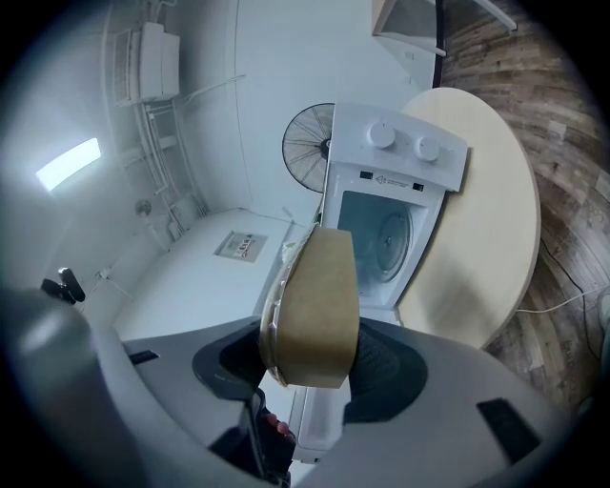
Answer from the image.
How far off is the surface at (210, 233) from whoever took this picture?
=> 176.2 centimeters.
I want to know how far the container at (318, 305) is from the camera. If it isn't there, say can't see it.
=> 7.6 centimeters.
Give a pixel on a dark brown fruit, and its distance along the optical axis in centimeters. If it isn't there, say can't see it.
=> can't see it
